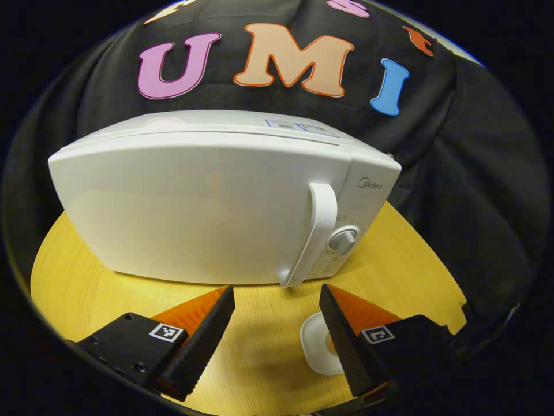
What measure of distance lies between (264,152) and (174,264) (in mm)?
202

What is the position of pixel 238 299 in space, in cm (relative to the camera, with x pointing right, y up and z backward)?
(-5.9, -15.7, -24.6)

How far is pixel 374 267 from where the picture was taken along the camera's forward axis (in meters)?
0.335

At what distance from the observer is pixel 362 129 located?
0.570 metres

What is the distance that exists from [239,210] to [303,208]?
0.060 m

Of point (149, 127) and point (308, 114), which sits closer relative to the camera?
point (149, 127)

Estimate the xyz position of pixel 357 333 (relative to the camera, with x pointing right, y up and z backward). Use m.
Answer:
(0.042, -0.074, -0.068)

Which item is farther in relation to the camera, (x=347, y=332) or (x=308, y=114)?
(x=308, y=114)

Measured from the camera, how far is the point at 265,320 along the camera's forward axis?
0.719 ft

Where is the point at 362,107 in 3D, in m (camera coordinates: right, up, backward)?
(0.306, 0.407, -0.516)

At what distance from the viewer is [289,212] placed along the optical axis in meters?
0.178

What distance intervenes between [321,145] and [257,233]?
0.116 m

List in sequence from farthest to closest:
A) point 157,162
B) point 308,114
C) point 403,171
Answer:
point 403,171
point 308,114
point 157,162

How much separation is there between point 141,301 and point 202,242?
0.175 metres

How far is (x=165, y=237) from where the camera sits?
17.9cm

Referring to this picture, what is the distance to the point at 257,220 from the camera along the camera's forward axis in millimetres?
180

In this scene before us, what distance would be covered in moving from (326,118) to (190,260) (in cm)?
59.9

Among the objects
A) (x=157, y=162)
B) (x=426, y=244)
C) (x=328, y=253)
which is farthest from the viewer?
(x=426, y=244)

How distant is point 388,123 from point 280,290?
742 mm

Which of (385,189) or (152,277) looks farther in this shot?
(152,277)

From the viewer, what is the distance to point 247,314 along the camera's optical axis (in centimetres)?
22.5

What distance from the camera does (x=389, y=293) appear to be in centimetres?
27.5

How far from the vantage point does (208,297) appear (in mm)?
114
